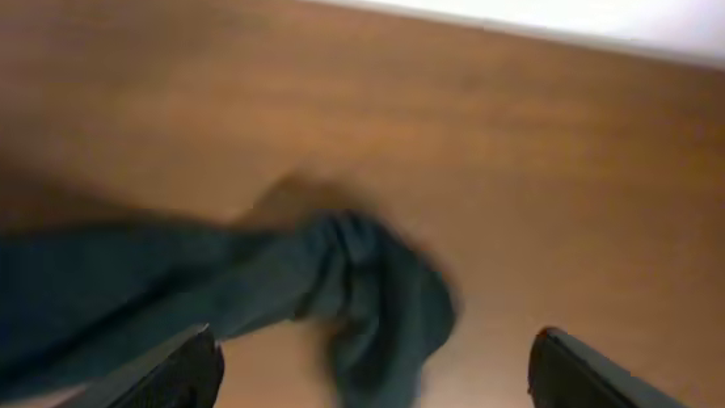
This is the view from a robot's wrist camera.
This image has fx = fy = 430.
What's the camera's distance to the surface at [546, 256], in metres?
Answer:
Approximately 0.356 meters
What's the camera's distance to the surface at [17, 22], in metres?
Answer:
Approximately 0.345 meters
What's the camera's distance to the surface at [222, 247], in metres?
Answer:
Approximately 0.322 meters
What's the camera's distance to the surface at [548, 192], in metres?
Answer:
Approximately 0.367 meters
